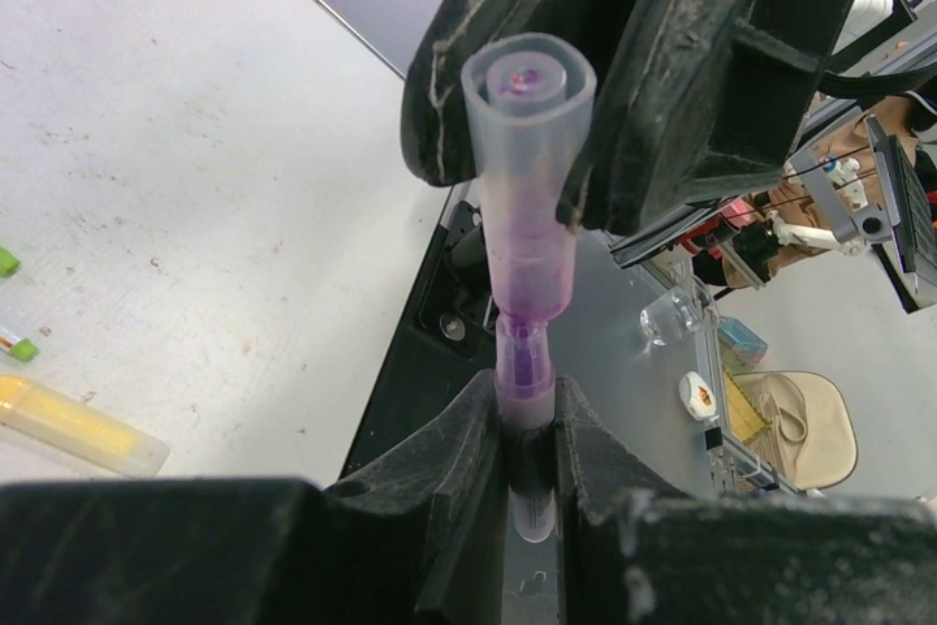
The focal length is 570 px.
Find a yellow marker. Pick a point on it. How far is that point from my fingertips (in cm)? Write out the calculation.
Where the fingertips would meet: at (529, 383), depth: about 14.9 cm
Yellow marker: at (39, 413), depth: about 29.0 cm
Forward = object depth - fingertip depth = 29.0 - 14.9 = 14.1 cm
Right of the fingertips: about -26.1 cm
Down from the fingertips: about 3.2 cm
Distance = sqrt(forward^2 + right^2 + down^2) = sqrt(14.1^2 + (-26.1)^2 + 3.2^2) = 29.8 cm
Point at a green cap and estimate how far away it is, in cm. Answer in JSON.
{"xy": [25, 350], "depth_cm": 30.2}
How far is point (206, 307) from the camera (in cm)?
39.0
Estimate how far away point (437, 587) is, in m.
0.058
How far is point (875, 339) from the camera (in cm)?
254.1
